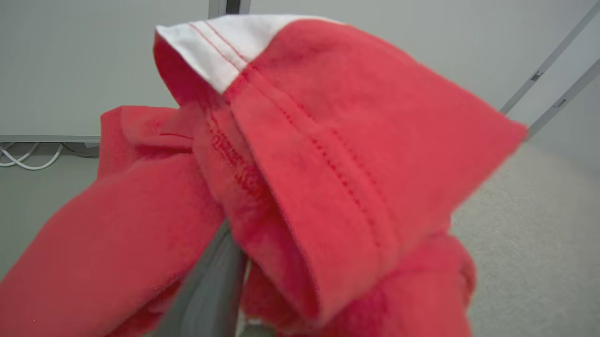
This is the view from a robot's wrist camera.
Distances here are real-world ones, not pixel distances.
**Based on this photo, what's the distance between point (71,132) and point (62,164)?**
4.0 inches.

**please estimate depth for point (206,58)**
3.6 inches.

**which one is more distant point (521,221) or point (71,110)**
Point (71,110).

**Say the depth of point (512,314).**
6.3 inches.

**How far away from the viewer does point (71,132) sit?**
20.3 inches.

